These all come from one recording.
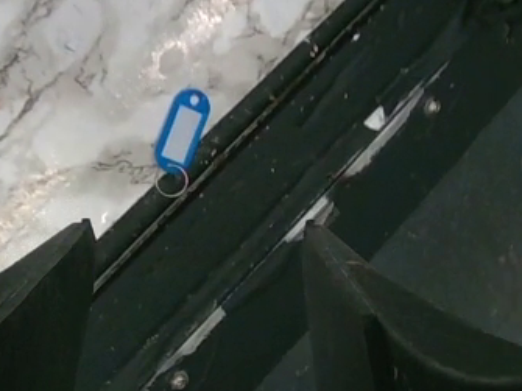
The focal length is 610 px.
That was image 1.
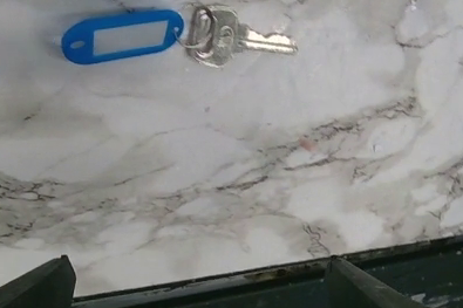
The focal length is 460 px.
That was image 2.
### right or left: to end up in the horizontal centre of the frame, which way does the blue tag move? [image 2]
right

